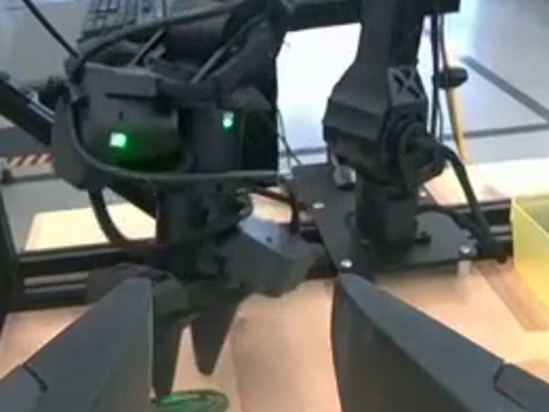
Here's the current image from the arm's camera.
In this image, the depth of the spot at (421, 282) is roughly 62.3cm.
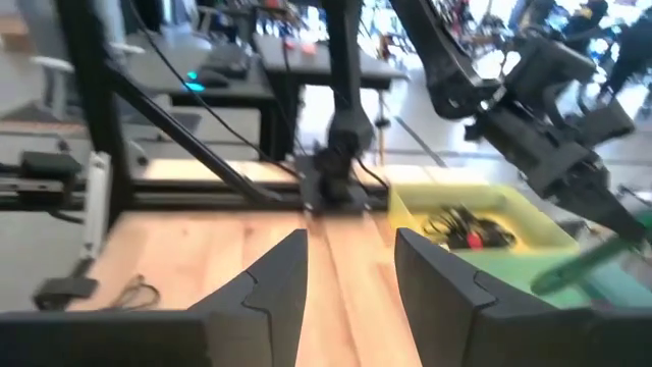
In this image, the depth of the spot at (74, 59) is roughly 41.3cm.
